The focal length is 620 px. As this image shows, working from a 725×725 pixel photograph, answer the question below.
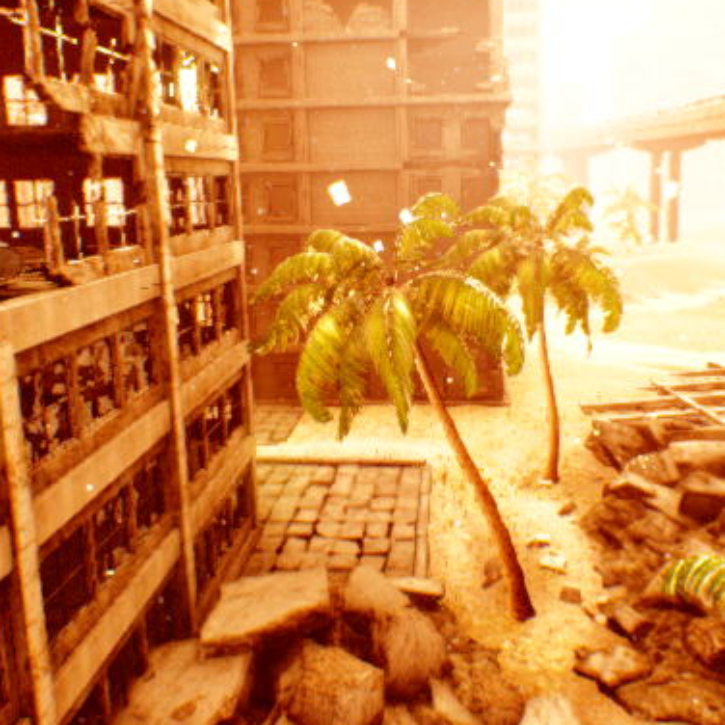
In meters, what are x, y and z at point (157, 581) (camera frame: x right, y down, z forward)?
(-4.22, 4.41, 14.18)

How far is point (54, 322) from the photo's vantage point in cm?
1013

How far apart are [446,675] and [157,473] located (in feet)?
25.4

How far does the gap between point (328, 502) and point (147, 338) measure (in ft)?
36.3

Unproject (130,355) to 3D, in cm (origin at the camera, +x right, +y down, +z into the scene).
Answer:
(-645, -34, 1807)

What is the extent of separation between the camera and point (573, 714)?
1325cm

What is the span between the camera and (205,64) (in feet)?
55.0

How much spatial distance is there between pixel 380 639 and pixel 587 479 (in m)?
13.2

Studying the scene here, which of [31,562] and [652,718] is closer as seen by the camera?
[31,562]

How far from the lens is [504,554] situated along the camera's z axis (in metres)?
16.6

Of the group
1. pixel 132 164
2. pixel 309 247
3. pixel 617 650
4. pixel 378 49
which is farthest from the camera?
pixel 378 49

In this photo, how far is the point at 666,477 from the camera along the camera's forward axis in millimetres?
22225

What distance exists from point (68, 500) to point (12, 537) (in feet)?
4.24

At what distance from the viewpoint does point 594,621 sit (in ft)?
53.1

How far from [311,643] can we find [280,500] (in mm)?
9612

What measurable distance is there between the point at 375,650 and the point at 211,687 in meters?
3.21

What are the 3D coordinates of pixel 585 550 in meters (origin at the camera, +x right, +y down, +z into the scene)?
(6.63, 5.39, 18.80)

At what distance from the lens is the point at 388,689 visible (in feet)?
44.4

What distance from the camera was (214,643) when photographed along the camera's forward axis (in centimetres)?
1388

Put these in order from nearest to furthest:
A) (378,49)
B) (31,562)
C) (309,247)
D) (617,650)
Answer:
(31,562), (617,650), (309,247), (378,49)

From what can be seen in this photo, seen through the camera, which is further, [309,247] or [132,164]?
[309,247]

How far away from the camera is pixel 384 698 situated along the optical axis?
13.4m

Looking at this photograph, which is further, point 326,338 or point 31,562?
point 326,338
